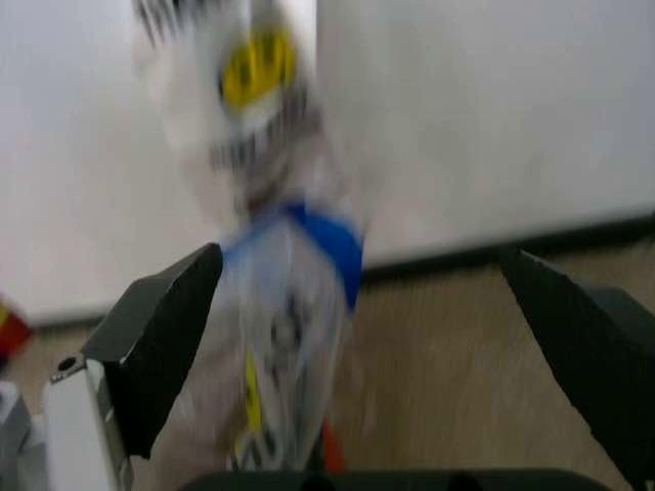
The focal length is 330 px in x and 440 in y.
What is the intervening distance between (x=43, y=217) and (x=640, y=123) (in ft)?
3.050

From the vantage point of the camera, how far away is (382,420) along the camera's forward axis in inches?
19.30

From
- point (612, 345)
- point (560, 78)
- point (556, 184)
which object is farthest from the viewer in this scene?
point (556, 184)

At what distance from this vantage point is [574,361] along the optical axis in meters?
0.087

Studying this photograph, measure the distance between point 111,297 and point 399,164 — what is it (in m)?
0.669

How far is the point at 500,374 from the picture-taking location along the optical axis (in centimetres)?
46.1

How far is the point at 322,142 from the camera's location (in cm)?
45.1

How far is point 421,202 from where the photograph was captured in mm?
500

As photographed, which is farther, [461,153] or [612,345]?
[461,153]

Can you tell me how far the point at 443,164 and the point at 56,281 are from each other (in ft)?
2.701

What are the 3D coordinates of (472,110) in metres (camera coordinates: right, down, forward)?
(0.185, -0.126, 0.411)

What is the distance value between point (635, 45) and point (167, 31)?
1.636ft

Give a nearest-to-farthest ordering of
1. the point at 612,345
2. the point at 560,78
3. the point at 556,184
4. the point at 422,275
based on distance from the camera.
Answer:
the point at 612,345, the point at 560,78, the point at 556,184, the point at 422,275

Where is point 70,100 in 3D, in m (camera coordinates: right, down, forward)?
(-0.351, -0.151, 0.457)

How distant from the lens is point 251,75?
0.376 metres

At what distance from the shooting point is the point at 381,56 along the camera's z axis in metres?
0.385

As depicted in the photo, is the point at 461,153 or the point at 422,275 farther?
the point at 422,275

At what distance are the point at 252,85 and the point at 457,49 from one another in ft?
0.770

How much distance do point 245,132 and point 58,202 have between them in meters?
0.414

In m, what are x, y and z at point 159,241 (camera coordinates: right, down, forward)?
(-0.303, -0.006, 0.612)

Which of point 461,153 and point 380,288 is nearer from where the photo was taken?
point 461,153

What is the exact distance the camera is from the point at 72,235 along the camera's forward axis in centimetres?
63.2

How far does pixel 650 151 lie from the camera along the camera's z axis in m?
0.420
